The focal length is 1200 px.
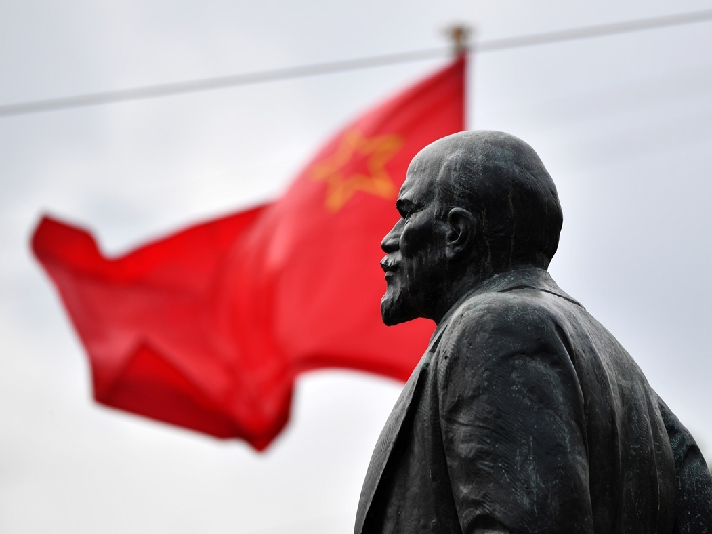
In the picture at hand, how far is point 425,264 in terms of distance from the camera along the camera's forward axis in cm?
337

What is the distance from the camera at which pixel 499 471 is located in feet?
9.29

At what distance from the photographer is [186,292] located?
16.1m

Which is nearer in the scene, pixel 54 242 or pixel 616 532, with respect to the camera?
pixel 616 532

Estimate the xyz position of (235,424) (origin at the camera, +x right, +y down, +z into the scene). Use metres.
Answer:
(-1.56, 2.03, 15.52)

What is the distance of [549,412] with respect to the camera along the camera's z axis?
2852mm

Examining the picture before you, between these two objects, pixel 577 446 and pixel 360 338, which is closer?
pixel 577 446

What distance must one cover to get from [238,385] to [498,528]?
12.8 metres

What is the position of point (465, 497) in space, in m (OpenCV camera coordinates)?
(0.26, 0.55, 2.87)

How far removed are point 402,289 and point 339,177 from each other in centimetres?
1230

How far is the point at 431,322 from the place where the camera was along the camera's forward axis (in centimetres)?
1323

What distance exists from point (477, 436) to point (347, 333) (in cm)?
1137

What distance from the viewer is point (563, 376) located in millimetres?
2908

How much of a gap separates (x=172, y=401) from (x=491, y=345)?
13163 mm

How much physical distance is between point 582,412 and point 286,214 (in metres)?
13.1

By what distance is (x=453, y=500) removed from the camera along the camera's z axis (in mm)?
3009

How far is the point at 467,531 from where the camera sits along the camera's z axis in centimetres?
286

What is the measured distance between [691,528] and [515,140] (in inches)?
46.5

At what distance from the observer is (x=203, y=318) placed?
16.1 meters

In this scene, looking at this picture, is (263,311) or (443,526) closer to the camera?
(443,526)

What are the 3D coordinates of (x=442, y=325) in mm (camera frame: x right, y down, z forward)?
(234, 159, 3259)
